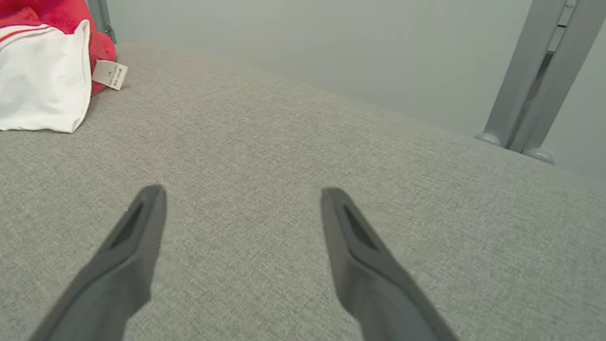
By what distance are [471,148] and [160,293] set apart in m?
0.262

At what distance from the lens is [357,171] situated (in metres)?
0.283

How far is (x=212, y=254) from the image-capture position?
20.9cm

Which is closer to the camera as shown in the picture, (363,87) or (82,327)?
(82,327)

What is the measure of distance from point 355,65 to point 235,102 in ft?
1.232

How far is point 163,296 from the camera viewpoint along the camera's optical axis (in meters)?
0.187

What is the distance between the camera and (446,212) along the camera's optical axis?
25.5 cm

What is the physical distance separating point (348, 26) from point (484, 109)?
24.0 centimetres

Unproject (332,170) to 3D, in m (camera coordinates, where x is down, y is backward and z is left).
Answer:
(0.000, -0.282, -0.020)

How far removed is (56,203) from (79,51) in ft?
0.589

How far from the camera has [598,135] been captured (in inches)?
22.00

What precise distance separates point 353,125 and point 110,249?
290 millimetres

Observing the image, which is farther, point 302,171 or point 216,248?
point 302,171

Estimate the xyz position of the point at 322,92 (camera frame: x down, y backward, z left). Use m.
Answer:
(-0.083, -0.426, -0.020)

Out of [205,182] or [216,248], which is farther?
[205,182]

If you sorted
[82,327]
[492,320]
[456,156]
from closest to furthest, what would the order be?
[82,327] → [492,320] → [456,156]

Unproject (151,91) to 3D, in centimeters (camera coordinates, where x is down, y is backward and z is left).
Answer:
(-7.9, -37.2, 15.1)

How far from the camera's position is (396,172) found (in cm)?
28.9

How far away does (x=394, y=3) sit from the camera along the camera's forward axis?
609 millimetres

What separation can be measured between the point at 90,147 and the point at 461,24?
20.21 inches

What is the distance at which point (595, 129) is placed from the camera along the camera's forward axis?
21.97 inches

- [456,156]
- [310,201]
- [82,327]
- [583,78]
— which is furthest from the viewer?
[583,78]

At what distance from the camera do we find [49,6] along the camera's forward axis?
0.391 m
